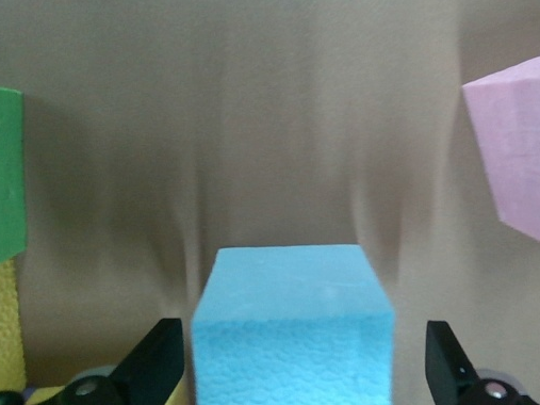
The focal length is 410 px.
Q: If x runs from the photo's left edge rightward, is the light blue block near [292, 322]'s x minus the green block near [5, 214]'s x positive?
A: yes
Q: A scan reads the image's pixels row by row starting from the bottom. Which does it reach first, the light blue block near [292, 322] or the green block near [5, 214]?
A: the light blue block
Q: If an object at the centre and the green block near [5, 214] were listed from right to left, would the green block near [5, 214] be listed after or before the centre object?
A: after
